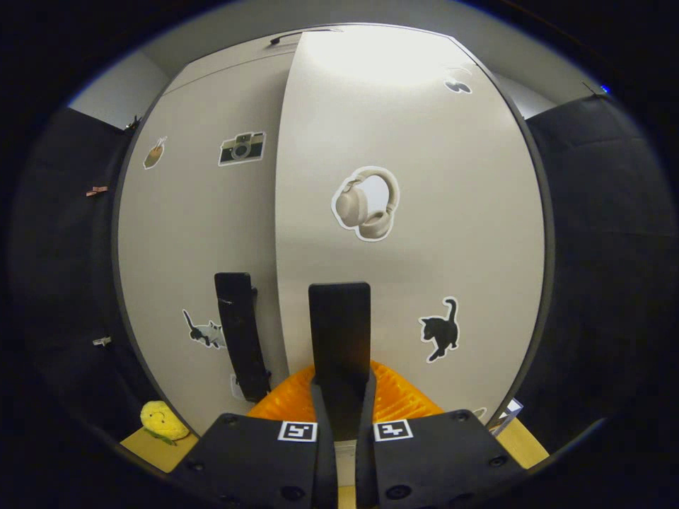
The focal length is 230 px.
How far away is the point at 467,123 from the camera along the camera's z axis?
136 mm

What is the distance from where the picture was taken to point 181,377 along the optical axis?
0.224 m

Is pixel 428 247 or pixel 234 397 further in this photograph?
pixel 234 397

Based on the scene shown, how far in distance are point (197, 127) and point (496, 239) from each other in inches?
14.16

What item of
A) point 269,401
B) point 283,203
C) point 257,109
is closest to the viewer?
point 269,401

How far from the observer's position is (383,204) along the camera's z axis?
0.142m

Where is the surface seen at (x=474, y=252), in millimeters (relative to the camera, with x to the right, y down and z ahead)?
(98, -2, 144)

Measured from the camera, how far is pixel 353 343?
0.359 ft

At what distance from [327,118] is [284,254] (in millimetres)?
114

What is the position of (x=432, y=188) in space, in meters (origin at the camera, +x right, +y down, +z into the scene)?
(0.064, -0.052, 0.141)

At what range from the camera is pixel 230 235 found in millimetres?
212

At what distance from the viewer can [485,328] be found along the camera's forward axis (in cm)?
14.9

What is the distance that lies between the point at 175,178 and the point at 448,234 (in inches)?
11.83

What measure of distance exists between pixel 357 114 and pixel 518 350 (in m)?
0.276

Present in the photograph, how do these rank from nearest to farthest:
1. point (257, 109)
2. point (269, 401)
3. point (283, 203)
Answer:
point (269, 401), point (283, 203), point (257, 109)

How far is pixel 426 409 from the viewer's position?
0.234ft

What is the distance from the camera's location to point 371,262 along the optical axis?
0.473 ft

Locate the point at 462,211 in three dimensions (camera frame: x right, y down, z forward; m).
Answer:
(0.087, -0.035, 0.142)

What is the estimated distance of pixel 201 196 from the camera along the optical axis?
21.2 centimetres

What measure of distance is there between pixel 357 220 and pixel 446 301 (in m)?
0.090

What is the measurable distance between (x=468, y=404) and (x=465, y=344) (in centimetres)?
9.9

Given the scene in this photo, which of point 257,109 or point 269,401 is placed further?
point 257,109

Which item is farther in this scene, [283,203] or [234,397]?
[234,397]
